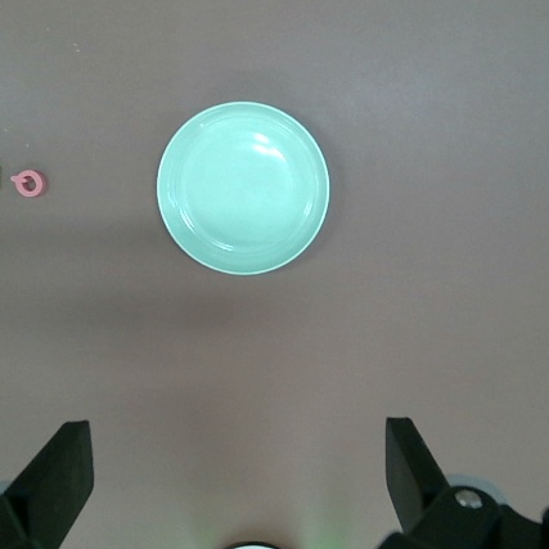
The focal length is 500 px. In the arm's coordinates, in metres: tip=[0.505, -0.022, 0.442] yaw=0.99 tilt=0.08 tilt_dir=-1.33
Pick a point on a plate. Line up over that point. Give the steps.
Plate: at (244, 174)
Going straight down, the gripper lands at: (278, 232)
Gap right in the picture ≈ -0.040 m
Gap up in the picture ≈ 0.070 m
Picture right, in the arm's axes = (cos(yaw), sin(yaw)) = (cos(0.99), sin(0.99)) = (0.549, 0.836)
Picture up, in the arm's axes = (-sin(yaw), cos(yaw)) = (-0.836, 0.549)
Move = gap right × picture right + gap up × picture up = -0.040 × (0.549, 0.836) + 0.070 × (-0.836, 0.549) = (-0.080, 0.005) m
New position = tip + move = (0.505, -0.022) + (-0.080, 0.005) = (0.425, -0.017) m
Distance to move = √((-0.080)² + 0.005²) = 0.080 m
Lined up before moving (within 0.02 m)? 0.080 ≥ 0.02, so no
